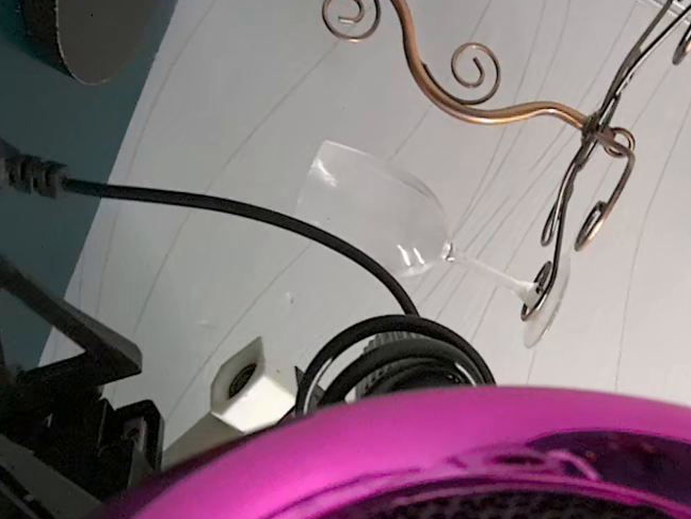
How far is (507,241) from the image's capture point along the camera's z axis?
68.5 centimetres

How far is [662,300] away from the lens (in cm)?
67.2

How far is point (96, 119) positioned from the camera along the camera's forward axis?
0.582m

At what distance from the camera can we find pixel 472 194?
689mm

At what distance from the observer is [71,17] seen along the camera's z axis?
467 mm

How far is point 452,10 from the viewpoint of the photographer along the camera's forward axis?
694 millimetres

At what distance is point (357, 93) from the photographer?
2.289 feet

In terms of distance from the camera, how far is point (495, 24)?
0.691m
